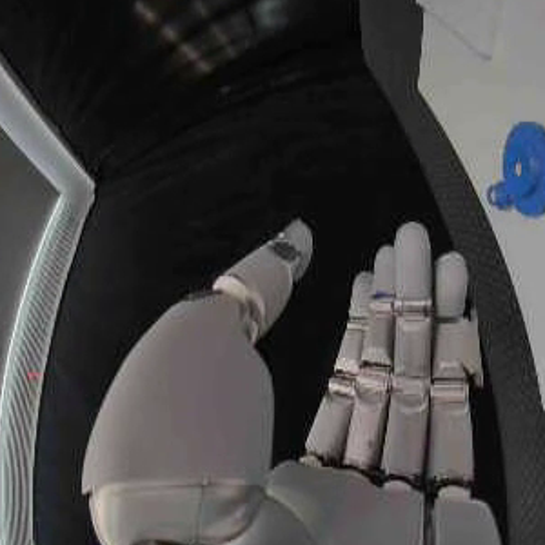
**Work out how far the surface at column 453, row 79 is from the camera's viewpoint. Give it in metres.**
It's roughly 0.219 metres from the lens.

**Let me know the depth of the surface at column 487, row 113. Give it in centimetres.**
The depth is 17.3 centimetres.

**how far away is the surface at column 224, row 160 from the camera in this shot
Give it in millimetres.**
1155 millimetres, roughly.

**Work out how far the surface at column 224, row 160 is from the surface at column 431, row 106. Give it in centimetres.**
Just about 99.7 centimetres.

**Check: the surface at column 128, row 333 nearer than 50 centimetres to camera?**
No.

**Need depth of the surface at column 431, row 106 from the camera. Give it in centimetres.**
About 30.0 centimetres from the camera.

